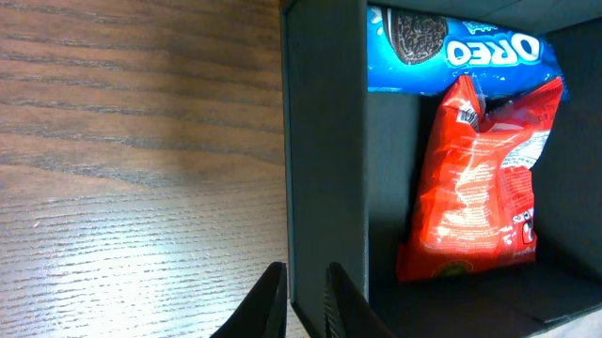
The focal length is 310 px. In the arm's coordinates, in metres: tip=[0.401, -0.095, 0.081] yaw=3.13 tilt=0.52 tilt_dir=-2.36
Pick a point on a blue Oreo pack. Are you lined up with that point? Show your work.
Blue Oreo pack: pixel (427, 48)
Going straight down, the gripper lands at: (243, 213)
Offset right in the picture ≈ 0.087 m
Offset up in the picture ≈ 0.092 m
Picture right, in the arm's axes = (cos(yaw), sin(yaw)) = (cos(3.13), sin(3.13)) = (-1.000, 0.012)
Picture up, in the arm's axes = (-sin(yaw), cos(yaw)) = (-0.012, -1.000)
Move = offset right * picture right + offset up * picture up = 0.087 * (-1.000, 0.012) + 0.092 * (-0.012, -1.000) = (-0.088, -0.091) m
Goal = tip + move = (0.401, -0.095) + (-0.088, -0.091) = (0.313, -0.186) m
Length of the move = sqrt((-0.088)^2 + (-0.091)^2) = 0.127 m
Lined up (within 0.02 m)? 0.127 >= 0.02, so no
